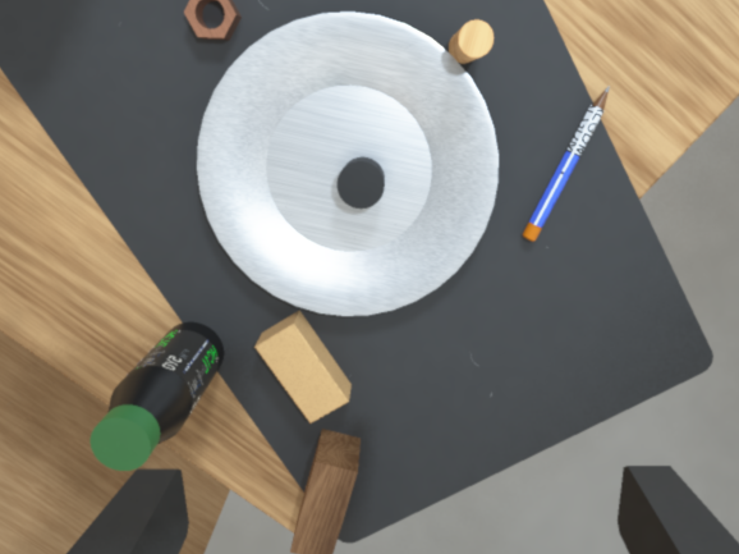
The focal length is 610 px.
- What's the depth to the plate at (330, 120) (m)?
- 0.366 m
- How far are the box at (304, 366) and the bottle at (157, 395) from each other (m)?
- 0.095 m
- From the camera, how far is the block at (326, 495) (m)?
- 0.399 m
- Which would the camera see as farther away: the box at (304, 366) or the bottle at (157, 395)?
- the box
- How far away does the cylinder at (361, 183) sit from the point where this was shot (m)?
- 0.351 m
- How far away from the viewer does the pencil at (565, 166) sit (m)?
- 0.365 m
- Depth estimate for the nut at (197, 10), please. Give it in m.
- 0.346 m
